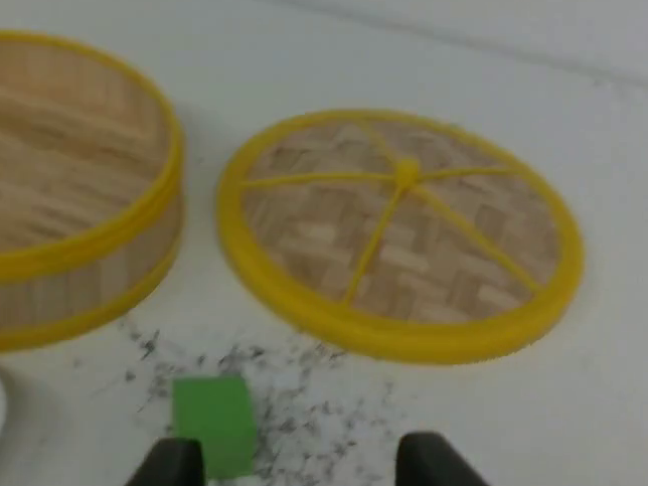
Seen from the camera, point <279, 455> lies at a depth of 17 inches.
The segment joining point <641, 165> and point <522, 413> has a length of 10 inches.
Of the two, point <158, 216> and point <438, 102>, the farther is point <438, 102>.
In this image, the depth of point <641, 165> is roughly 26 inches.
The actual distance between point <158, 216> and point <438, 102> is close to 12 inches.
